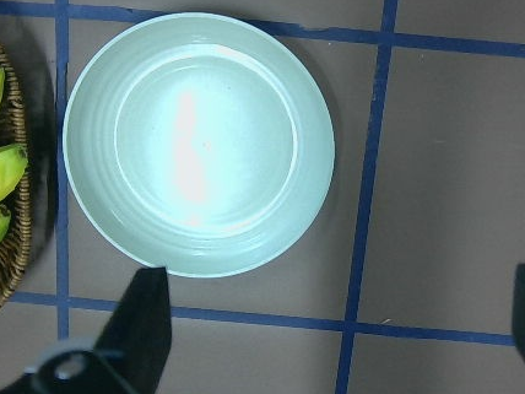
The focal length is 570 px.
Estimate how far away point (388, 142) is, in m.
0.439
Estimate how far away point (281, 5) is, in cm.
41.6
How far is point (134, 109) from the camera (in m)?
0.426
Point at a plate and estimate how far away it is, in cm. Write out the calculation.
Location: (198, 129)
Endpoints: (63, 144), (333, 144)
Apparent size = 333 - 63 = 270 px
True size ≈ 19.5 cm
Depth = focal length · true size / apparent size = 570 · 19.5 / 270 = 41.2 cm
